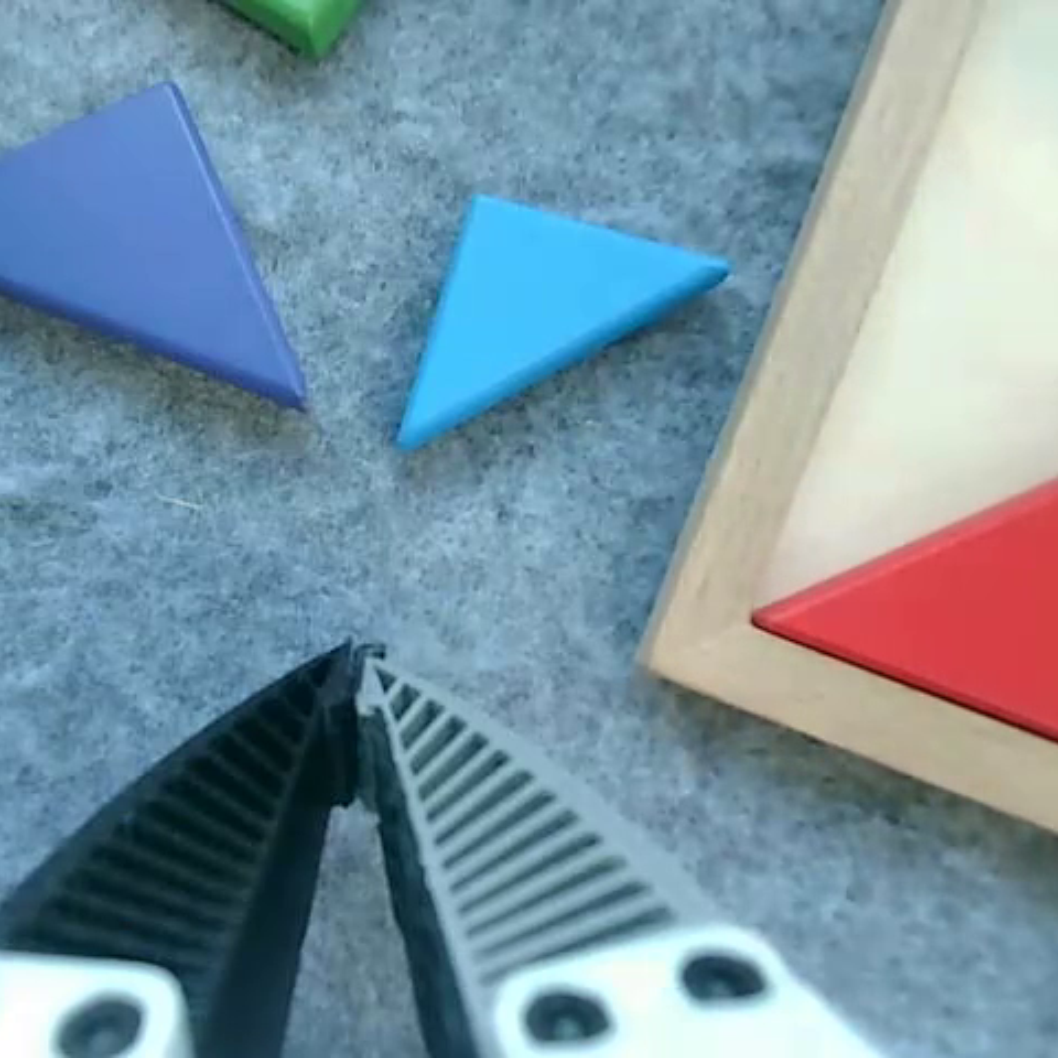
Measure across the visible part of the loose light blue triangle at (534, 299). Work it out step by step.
True span ≈ 2.4 cm
Endpoints: (480, 196), (568, 364)
Span in the image = √((568 - 480)² + (364 - 196)²) = 190 px
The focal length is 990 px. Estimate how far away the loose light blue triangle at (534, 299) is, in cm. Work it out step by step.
Distance = focal length × true span / span in the image = 990 × 2.4 / 190 = 12.5 cm
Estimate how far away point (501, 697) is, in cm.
13.1
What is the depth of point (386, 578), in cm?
13.3
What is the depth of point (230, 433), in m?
0.136
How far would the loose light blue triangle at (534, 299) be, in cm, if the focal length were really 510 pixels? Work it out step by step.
Distance = focal length × true span / span in the image = 510 × 2.4 / 190 = 6.4 cm
